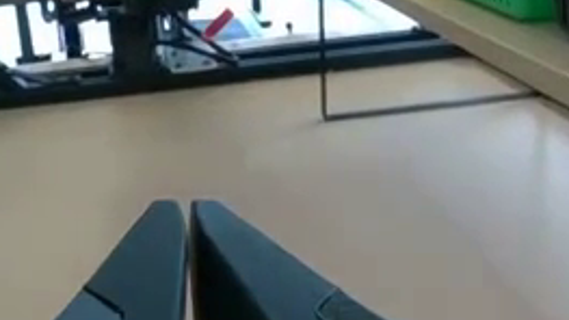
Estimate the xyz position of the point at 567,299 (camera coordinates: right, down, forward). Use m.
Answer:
(0.139, 0.070, 0.395)

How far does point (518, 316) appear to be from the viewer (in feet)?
1.26

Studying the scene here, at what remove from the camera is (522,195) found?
1.633ft

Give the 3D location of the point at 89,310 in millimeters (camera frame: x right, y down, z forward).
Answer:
(-20, 15, 70)

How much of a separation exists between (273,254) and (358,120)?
549 millimetres

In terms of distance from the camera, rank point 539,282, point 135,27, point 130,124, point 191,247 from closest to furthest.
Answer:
1. point 191,247
2. point 539,282
3. point 130,124
4. point 135,27

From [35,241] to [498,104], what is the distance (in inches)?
15.95

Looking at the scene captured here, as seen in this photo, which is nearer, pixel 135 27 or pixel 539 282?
pixel 539 282

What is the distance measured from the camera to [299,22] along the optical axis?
808mm

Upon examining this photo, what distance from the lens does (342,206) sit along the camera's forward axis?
0.49 m

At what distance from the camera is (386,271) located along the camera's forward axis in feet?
1.38

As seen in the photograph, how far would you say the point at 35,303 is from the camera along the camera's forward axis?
15.46 inches

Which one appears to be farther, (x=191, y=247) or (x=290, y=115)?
(x=290, y=115)

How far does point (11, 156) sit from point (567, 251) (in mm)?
428

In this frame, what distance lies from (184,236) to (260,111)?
1.895 ft

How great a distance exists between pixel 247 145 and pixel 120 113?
0.16m

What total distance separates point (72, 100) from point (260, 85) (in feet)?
0.66

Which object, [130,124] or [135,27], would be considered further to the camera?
[135,27]

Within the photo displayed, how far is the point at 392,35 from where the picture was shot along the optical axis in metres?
0.79

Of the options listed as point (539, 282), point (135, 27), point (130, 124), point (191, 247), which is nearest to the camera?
point (191, 247)

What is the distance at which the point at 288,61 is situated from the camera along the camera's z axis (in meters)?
0.75

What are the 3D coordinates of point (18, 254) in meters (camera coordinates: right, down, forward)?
(-0.174, 0.062, 0.443)

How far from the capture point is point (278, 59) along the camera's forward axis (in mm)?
754
